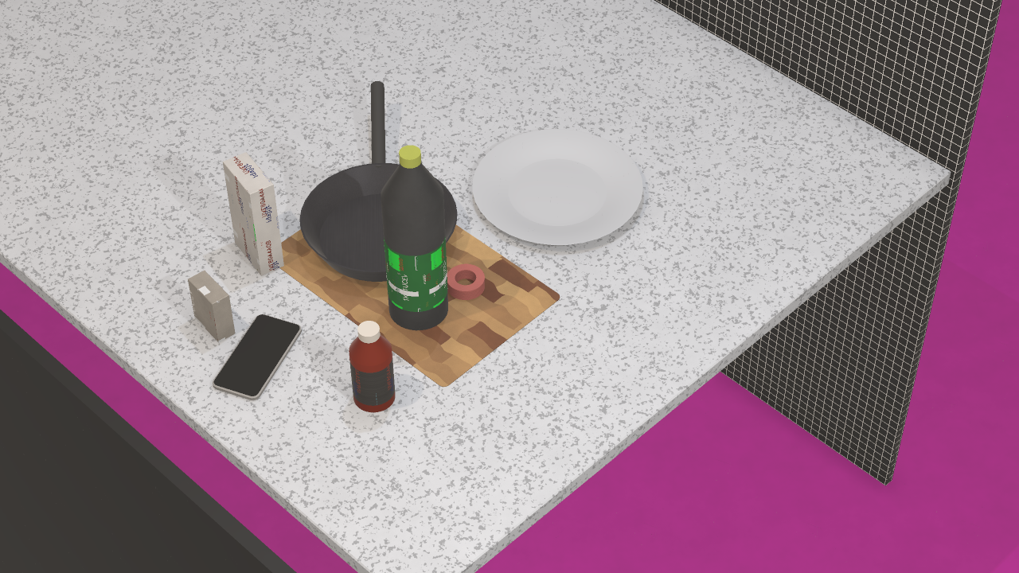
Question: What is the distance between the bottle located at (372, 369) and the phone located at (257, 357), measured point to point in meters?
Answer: The distance is about 0.22m.

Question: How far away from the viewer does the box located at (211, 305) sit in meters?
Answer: About 2.69m.

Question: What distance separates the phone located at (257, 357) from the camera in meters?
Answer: It's about 2.71m away.

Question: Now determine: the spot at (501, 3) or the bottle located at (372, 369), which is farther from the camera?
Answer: The spot at (501, 3) is further away.

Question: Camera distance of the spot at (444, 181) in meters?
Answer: It's 2.98m away.

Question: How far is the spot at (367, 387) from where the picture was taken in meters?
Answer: 2.61m or so.

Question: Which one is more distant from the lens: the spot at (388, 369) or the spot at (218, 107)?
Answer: The spot at (218, 107) is farther.

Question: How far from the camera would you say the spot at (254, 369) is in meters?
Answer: Maybe 2.69m.

